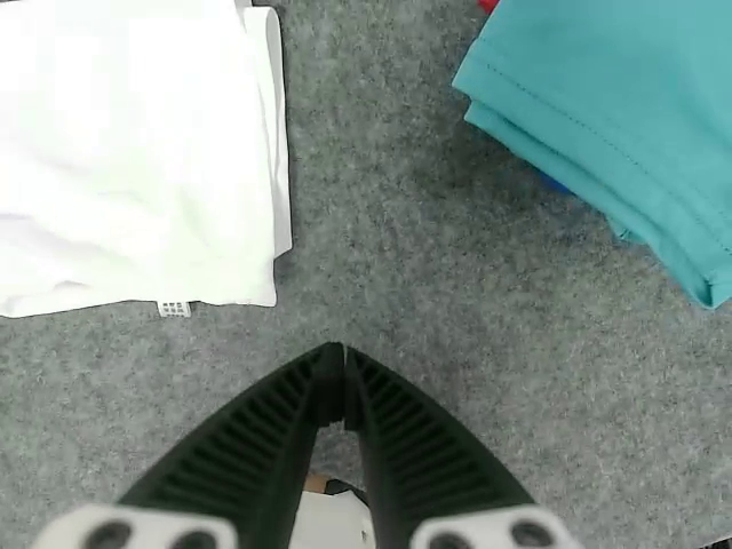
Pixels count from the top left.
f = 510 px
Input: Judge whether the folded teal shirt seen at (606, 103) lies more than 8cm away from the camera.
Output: Yes.
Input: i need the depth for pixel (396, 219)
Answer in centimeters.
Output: In camera coordinates, pixel (396, 219) has a depth of 24.9cm.
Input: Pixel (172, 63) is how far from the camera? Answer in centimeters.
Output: Relative to the camera, pixel (172, 63) sits at a depth of 23.9cm.
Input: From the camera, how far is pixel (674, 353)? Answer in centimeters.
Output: Pixel (674, 353) sits 26.1cm from the camera.
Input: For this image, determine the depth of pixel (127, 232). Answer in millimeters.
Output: The depth of pixel (127, 232) is 243mm.
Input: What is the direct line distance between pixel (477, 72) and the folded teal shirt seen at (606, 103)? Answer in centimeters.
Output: A string stretched from pixel (477, 72) to the folded teal shirt seen at (606, 103) would measure 4.7cm.
